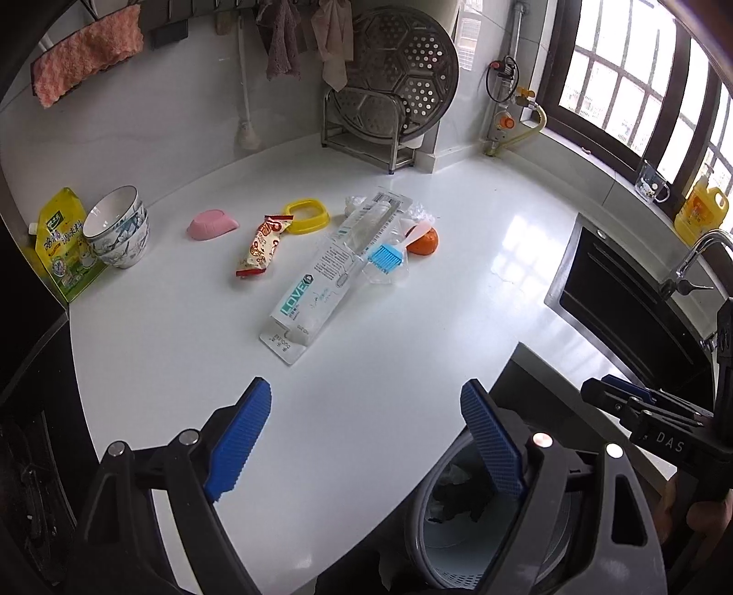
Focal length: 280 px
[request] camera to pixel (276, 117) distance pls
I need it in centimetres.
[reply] 47.2 centimeters
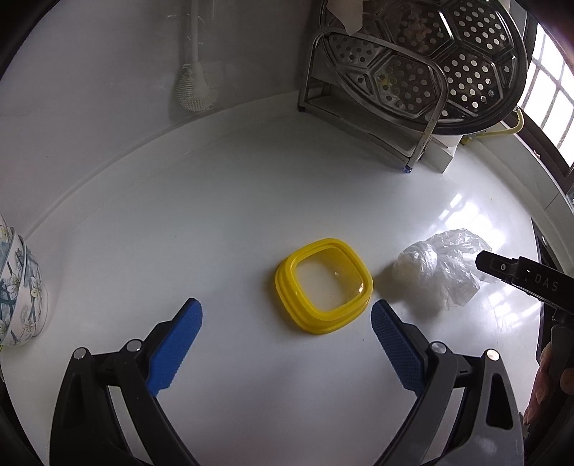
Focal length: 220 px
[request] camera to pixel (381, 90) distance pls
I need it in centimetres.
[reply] 24.3 centimeters
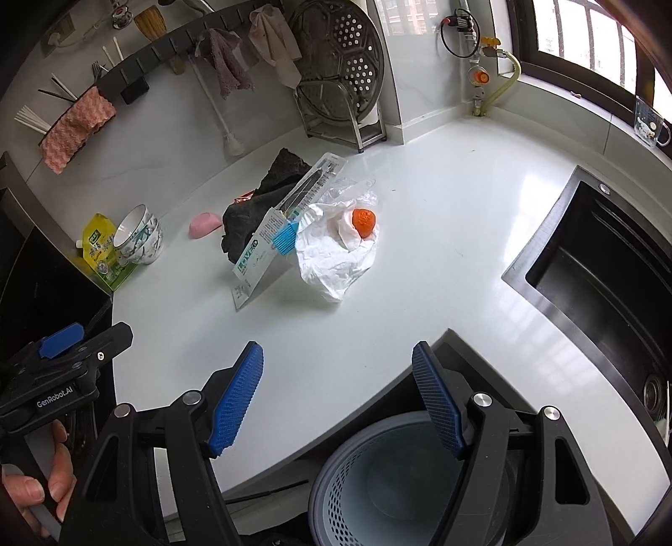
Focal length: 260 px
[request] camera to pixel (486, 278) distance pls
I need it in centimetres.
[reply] 26.8 centimeters
